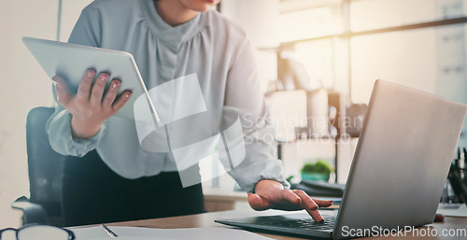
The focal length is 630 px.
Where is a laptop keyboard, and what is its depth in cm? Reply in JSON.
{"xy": [303, 223], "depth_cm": 121.0}
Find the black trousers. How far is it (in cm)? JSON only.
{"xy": [121, 194], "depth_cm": 169.8}
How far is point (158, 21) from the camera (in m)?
1.708
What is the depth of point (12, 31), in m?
1.722
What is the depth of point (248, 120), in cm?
172.1
